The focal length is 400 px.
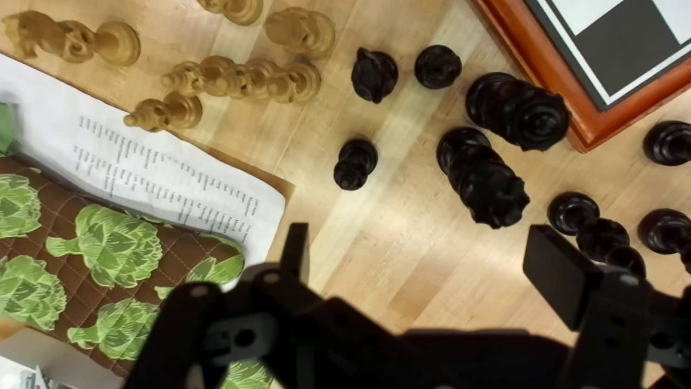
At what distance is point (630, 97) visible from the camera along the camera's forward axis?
0.24 metres

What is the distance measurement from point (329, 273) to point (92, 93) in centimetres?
23.0

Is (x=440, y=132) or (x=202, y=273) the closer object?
(x=440, y=132)

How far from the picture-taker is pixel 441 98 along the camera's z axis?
26.7 centimetres

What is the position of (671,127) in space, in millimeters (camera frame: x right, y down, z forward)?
(201, -41, 244)

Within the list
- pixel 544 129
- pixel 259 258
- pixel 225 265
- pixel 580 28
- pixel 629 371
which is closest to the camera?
pixel 629 371

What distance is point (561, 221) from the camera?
26.9cm

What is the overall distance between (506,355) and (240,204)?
254 millimetres

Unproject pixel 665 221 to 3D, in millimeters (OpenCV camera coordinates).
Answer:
(210, 18, 260)

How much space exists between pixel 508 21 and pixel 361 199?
0.491 feet

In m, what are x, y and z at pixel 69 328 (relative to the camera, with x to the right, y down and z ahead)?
(-0.240, 0.117, 0.345)

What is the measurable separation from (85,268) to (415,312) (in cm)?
27.6

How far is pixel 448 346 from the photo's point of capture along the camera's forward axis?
90 millimetres

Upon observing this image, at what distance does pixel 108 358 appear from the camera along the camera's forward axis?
1.138 feet

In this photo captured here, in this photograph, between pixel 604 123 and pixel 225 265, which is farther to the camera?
pixel 225 265

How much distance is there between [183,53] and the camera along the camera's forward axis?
0.928 ft

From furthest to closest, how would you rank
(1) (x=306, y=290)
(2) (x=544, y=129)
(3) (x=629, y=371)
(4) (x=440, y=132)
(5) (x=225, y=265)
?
(5) (x=225, y=265), (4) (x=440, y=132), (2) (x=544, y=129), (1) (x=306, y=290), (3) (x=629, y=371)

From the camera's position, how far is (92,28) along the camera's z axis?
286 millimetres

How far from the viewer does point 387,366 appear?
0.07 metres

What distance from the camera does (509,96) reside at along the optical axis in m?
0.19

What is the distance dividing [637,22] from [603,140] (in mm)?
68

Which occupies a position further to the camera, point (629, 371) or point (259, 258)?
point (259, 258)

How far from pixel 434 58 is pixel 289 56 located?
0.11 metres
